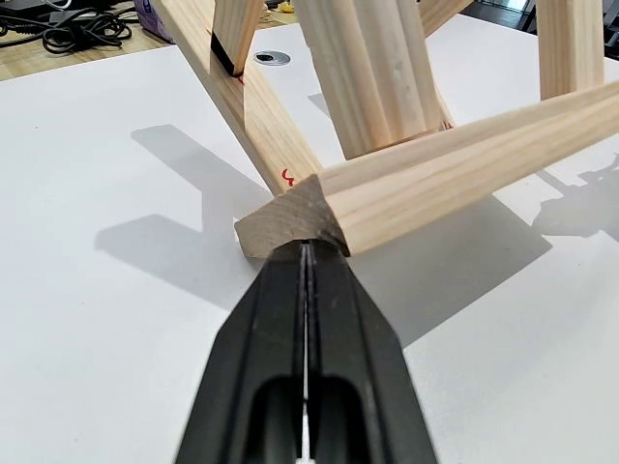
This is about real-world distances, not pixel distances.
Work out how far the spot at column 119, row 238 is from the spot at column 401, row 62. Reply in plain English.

A straight line from the spot at column 119, row 238 to the spot at column 401, row 62 would be 20.4 cm long.

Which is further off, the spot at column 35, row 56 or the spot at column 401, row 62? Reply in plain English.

When the spot at column 35, row 56 and the spot at column 401, row 62 are compared by camera distance, the farther is the spot at column 35, row 56.

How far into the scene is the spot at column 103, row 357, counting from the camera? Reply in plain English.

The depth at the spot at column 103, row 357 is 15.3 cm.

